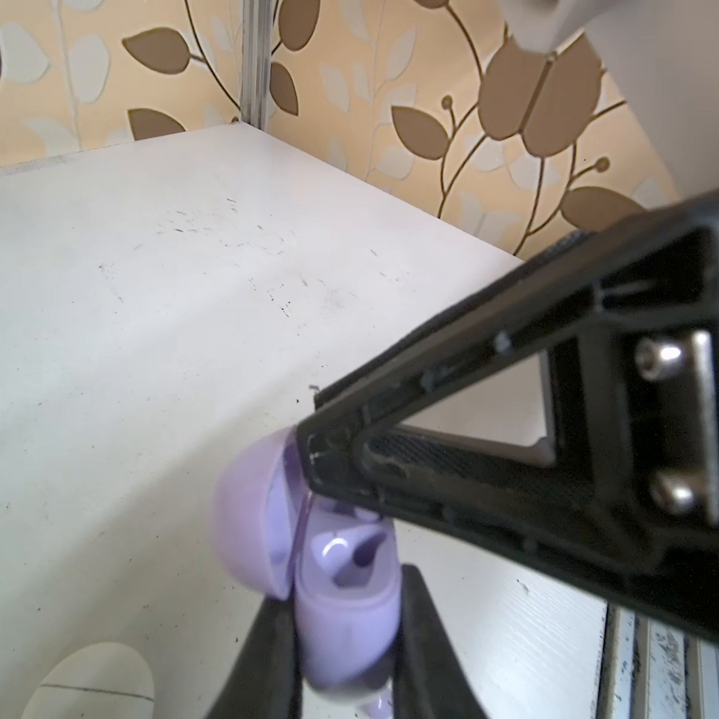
Calculate the distance from the lilac charging case @ (x=295, y=543) to the lid @ (x=259, y=492). (in inches) Return JSON.
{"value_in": 0.5}

How wide does the hand have to open to take the lid (inches)? Return JSON.
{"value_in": 0.8}

How far away does the lid sit from the point where this was shot (inches)? Return JSON.
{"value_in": 3.2}

How far does the camera sit from the lilac charging case (inches)? Return JSON.
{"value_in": 3.3}

